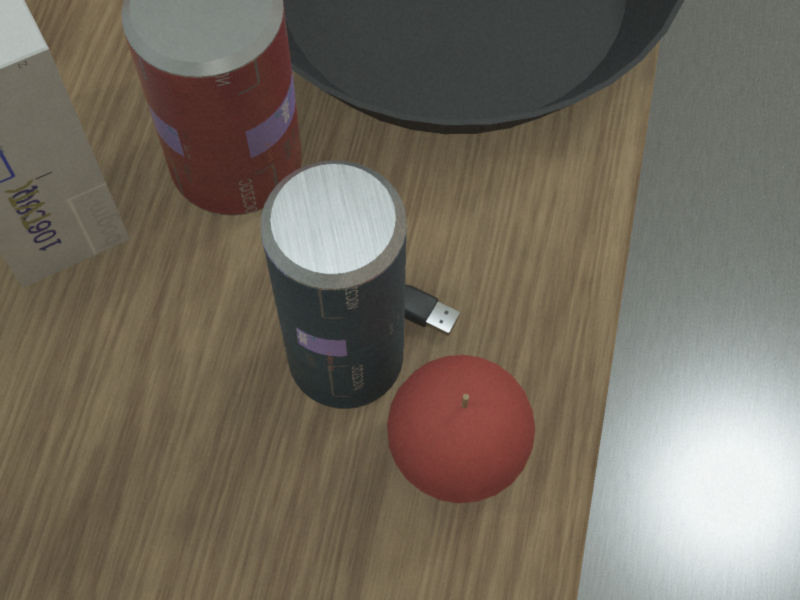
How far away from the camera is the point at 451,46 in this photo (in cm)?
62.1

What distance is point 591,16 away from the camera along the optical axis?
630mm

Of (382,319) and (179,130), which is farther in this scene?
(179,130)

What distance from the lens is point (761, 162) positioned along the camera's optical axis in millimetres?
1683

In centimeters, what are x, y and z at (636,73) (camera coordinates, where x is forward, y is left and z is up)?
(61.9, -12.3, 11.8)

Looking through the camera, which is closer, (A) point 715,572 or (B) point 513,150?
(B) point 513,150

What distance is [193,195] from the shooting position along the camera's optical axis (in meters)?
0.570

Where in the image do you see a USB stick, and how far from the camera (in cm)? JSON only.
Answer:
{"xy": [429, 311], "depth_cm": 55.2}

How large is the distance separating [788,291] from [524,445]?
1206 mm

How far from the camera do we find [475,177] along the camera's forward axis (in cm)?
59.2

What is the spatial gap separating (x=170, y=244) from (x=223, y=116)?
0.097 metres

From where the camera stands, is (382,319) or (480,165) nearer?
(382,319)

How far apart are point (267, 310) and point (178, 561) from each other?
0.123 meters

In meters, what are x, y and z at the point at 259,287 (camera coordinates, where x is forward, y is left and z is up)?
(0.566, 0.067, 0.006)

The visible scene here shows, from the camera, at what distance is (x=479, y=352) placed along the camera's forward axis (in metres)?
0.553

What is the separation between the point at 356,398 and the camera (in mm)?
525

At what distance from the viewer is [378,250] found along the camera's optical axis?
42.4 cm

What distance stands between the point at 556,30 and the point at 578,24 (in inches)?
0.49
